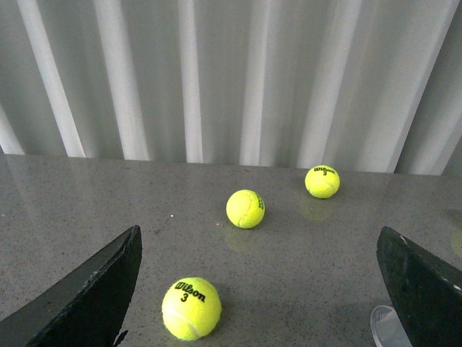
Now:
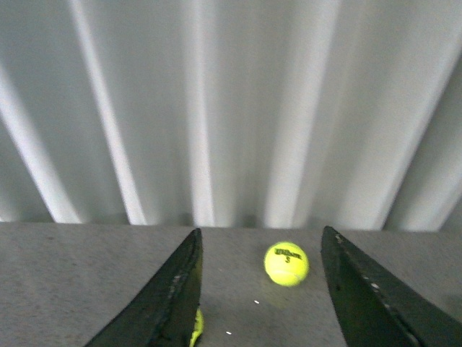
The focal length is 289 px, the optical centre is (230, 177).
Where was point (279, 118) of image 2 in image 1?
[318, 66]
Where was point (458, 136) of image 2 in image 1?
[455, 83]
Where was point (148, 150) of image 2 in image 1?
[213, 92]
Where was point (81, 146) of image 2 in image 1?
[159, 90]
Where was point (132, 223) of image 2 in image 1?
[190, 160]
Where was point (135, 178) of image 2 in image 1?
[201, 115]
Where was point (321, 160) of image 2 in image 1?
[348, 103]
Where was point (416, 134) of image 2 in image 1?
[422, 79]
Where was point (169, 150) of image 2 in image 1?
[229, 93]
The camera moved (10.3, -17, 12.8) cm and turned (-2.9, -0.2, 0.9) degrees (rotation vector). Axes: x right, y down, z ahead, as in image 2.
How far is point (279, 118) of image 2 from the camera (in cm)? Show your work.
Match in image 1: (318, 66)
Lens distortion: small
With the camera's turn undone = (318, 66) rotated by (2.9, 0.2, -0.9) degrees = (319, 47)
Parallax in y = 47 - 118 = -71 px
Pixels from centre = 47 - 177 = -130 px
Depth = (focal length * move down - pixels from centre * move ahead) / parallax = (289 * (-17) - (-130) * 12.8) / (-71) = (-4913 - (-1664)) / (-71) = -3249 / (-71) = 45.8 cm
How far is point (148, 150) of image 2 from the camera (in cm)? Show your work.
Match in image 1: (213, 92)
Lens distortion: small
With the camera's turn undone = (213, 92) rotated by (2.9, 0.2, -0.9) degrees = (212, 76)
Parallax in y = 76 - 150 = -74 px
Pixels from centre = 76 - 177 = -101 px
Depth = (focal length * move down - pixels from centre * move ahead) / parallax = (289 * (-17) - (-101) * 12.8) / (-74) = (-4913 - (-1292.8)) / (-74) = -3620.2 / (-74) = 48.9 cm
